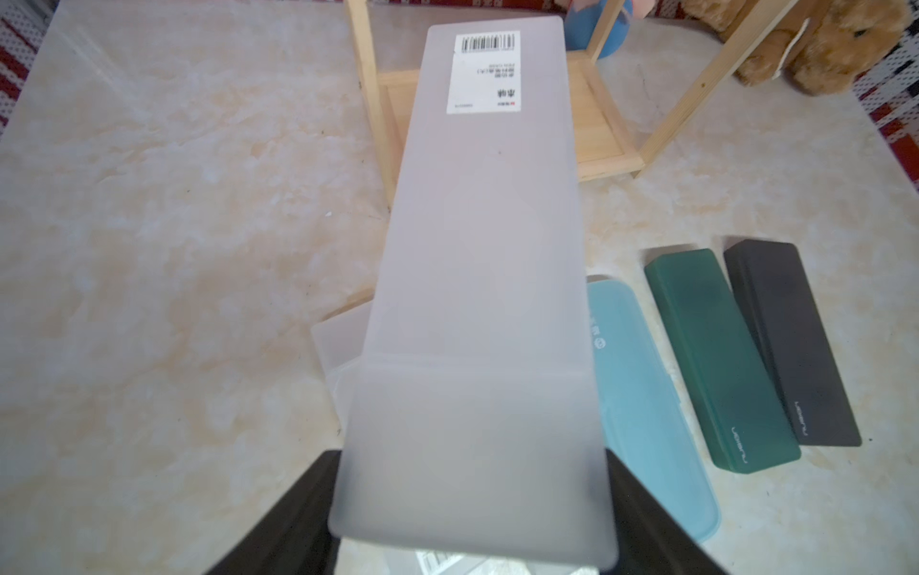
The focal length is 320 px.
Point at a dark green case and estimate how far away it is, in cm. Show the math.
Position in the image: (748, 434)
Endpoints: (682, 374), (756, 347)
Size in pixels = sqrt((756 - 682)^2 + (374 - 347)^2) = 79 px
True size ≈ 7.5 cm
Depth = focal length * true size / size in pixels = 320 * 7.5 / 79 = 30.4 cm
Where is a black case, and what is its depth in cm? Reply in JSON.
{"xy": [773, 296], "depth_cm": 33.9}
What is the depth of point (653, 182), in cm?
40.7
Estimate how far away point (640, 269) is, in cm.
36.5
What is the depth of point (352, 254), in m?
0.328
